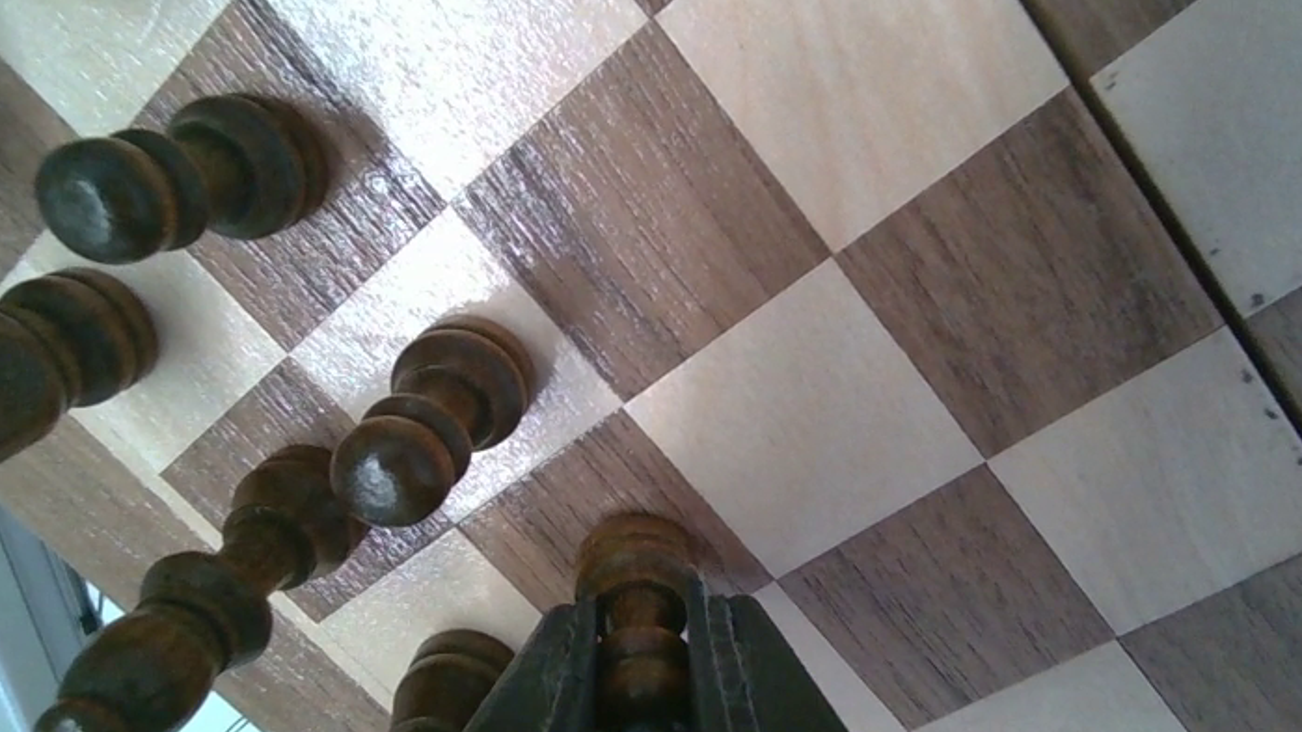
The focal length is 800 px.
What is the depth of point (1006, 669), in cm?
10.3
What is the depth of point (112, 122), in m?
0.092
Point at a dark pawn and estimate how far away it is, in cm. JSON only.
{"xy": [140, 187], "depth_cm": 6.8}
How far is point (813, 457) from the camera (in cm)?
9.5
